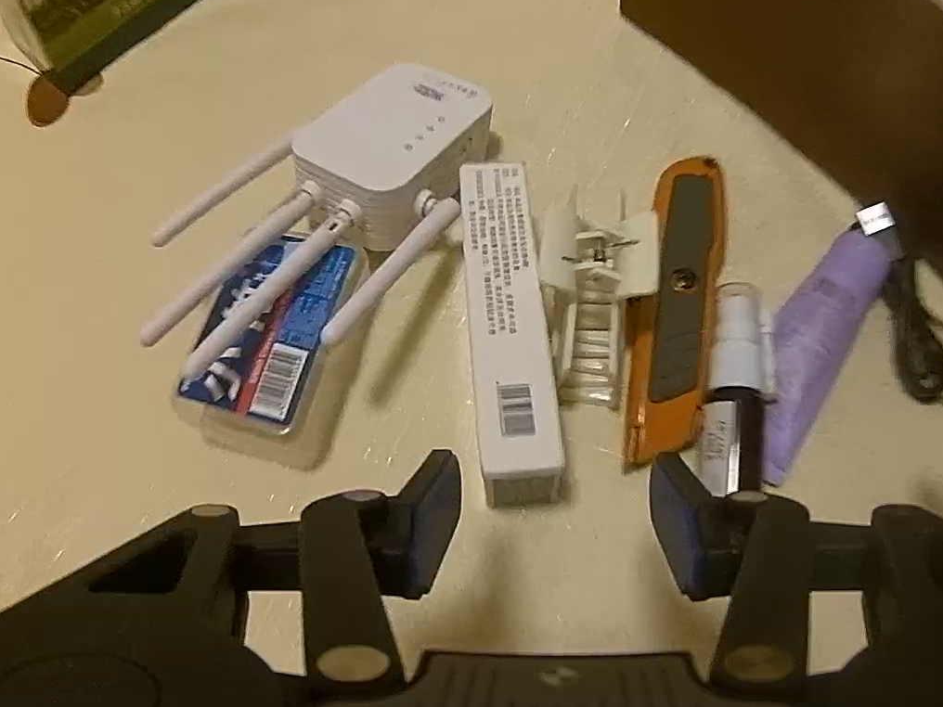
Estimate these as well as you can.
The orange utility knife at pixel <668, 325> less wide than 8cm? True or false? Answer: true
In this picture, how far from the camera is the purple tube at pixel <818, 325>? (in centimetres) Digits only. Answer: 26.4
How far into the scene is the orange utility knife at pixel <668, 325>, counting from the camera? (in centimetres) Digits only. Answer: 26.4
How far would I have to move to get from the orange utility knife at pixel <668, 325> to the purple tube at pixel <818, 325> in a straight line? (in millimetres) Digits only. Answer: 62
